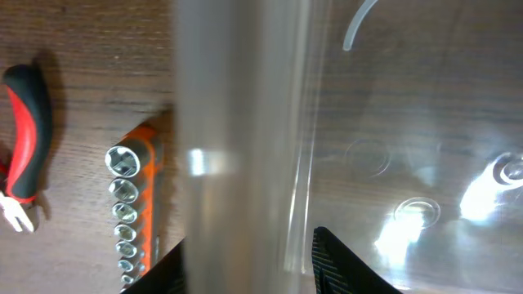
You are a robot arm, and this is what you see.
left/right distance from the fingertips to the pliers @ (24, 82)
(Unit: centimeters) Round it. left 11
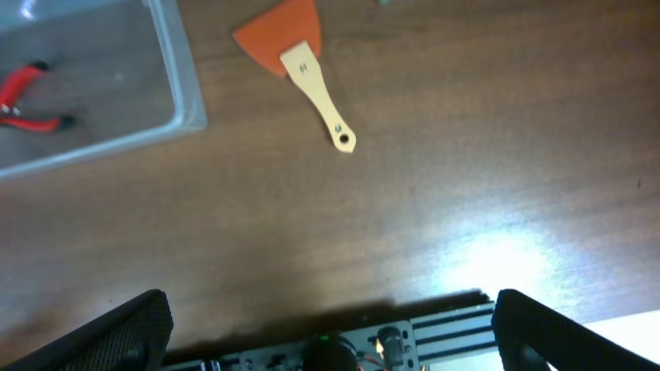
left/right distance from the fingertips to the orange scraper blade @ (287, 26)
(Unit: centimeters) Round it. left 5
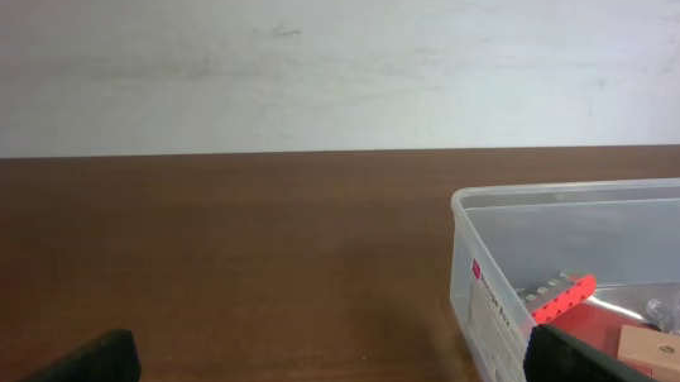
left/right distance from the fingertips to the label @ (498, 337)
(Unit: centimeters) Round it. right 9
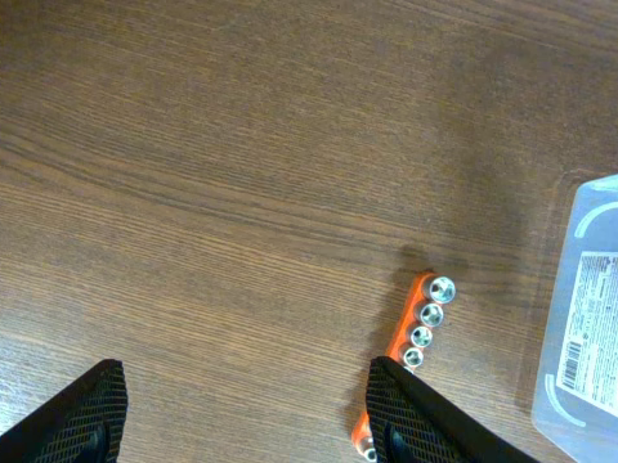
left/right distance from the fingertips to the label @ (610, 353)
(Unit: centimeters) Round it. right 17
